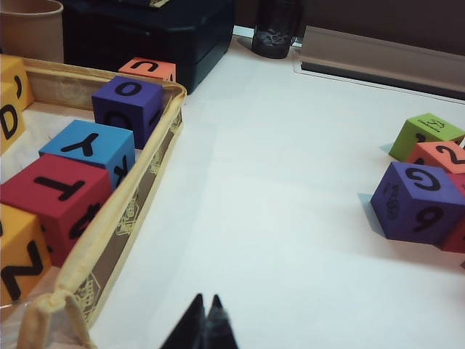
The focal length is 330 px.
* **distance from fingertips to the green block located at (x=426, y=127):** 369 mm
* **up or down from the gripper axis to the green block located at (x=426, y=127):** down
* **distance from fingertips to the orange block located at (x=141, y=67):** 343 mm
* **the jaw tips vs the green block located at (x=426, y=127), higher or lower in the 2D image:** lower
